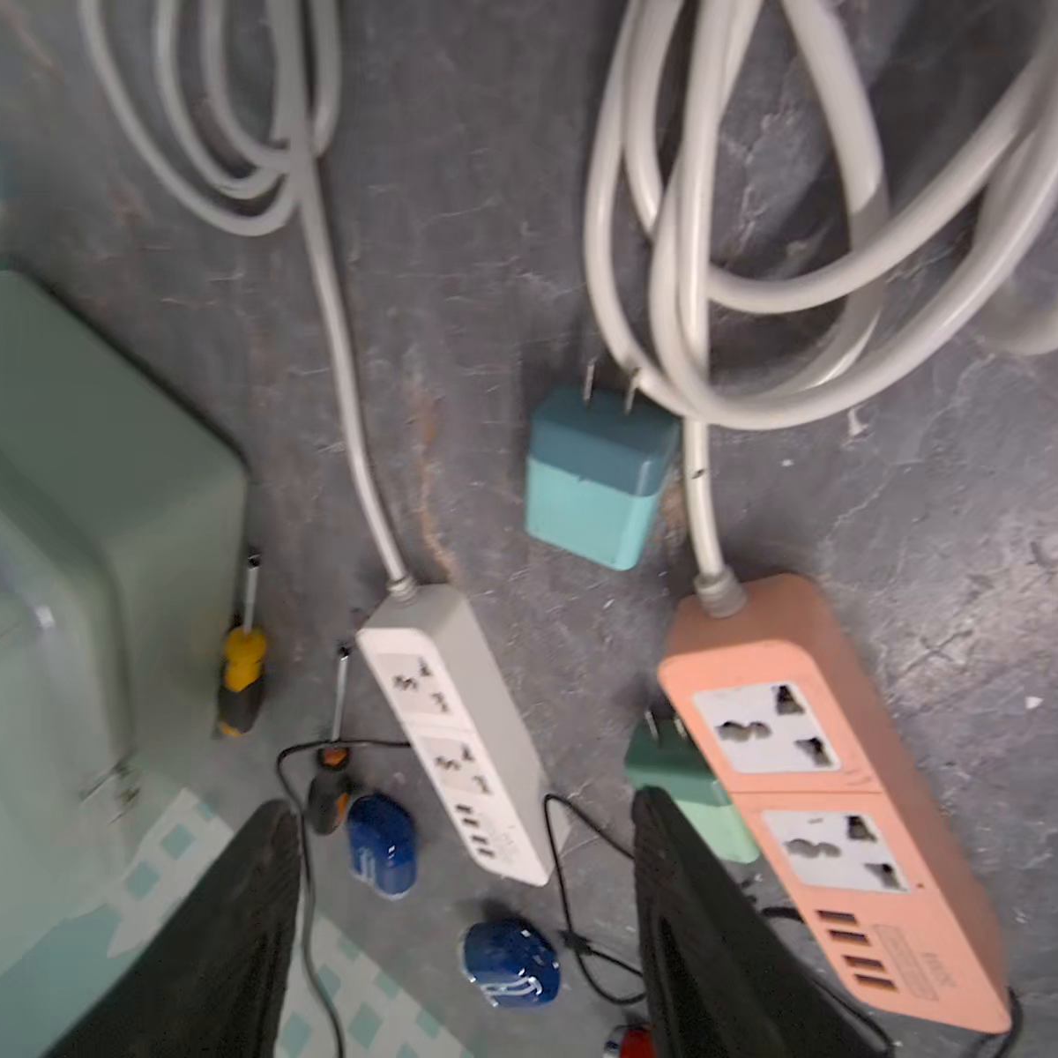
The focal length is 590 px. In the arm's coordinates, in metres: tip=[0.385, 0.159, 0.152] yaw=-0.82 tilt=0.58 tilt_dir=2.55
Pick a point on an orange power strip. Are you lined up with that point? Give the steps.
Orange power strip: pixel (764, 681)
Going straight down, the gripper lands at: (687, 478)
Error right in the image ≈ 0.038 m
Error up in the image ≈ -0.044 m
Image right, in the arm's axes = (cos(yaw), sin(yaw)) = (cos(-0.82), sin(-0.82)) = (0.682, -0.731)
Image up, in the arm's axes = (-sin(yaw), cos(yaw)) = (0.731, 0.682)
Move = error right · image right + error up · image up = 0.038 · (0.682, -0.731) + (-0.044) · (0.731, 0.682) = (-0.006, -0.058) m
New position = tip + move = (0.385, 0.159) + (-0.006, -0.058) = (0.379, 0.101) m
Distance to move = √((-0.006)² + (-0.058)²) = 0.058 m
Lined up (within 0.02 m)? 0.058 ≥ 0.02, so no
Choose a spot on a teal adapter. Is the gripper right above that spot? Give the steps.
Teal adapter: pixel (599, 453)
Going straight down, the gripper lands at: (687, 478)
Error right in the image ≈ -0.024 m
Error up in the image ≈ 0.010 m
Image right, in the arm's axes = (cos(yaw), sin(yaw)) = (cos(-0.82), sin(-0.82)) = (0.682, -0.731)
Image up, in the arm's axes = (-sin(yaw), cos(yaw)) = (0.731, 0.682)
Move = error right · image right + error up · image up = -0.024 · (0.682, -0.731) + 0.010 · (0.731, 0.682) = (-0.009, 0.024) m
New position = tip + move = (0.385, 0.159) + (-0.009, 0.024) = (0.376, 0.183) m
Distance to move = √((-0.009)² + 0.024²) = 0.026 m
Lined up (within 0.02 m)? 0.026 ≥ 0.02, so no
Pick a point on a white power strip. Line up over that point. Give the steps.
White power strip: pixel (423, 641)
Going straight down, the gripper lands at: (687, 478)
Error right in the image ≈ -0.091 m
Error up in the image ≈ -0.099 m
Image right, in the arm's axes = (cos(yaw), sin(yaw)) = (cos(-0.82), sin(-0.82)) = (0.682, -0.731)
Image up, in the arm's axes = (-sin(yaw), cos(yaw)) = (0.731, 0.682)
Move = error right · image right + error up · image up = -0.091 · (0.682, -0.731) + (-0.099) · (0.731, 0.682) = (-0.134, -0.001) m
New position = tip + move = (0.385, 0.159) + (-0.134, -0.001) = (0.251, 0.158) m
Distance to move = √((-0.134)² + (-0.001)²) = 0.134 m
Lined up before the move (within 0.02 m)? 0.134 ≥ 0.02, so no
